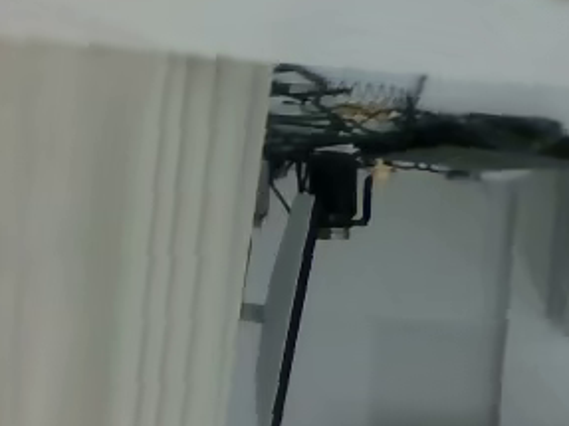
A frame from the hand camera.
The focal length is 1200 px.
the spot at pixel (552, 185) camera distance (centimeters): 354
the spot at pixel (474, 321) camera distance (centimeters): 354
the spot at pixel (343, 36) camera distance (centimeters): 62
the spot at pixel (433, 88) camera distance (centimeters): 143
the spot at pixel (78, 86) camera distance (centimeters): 72
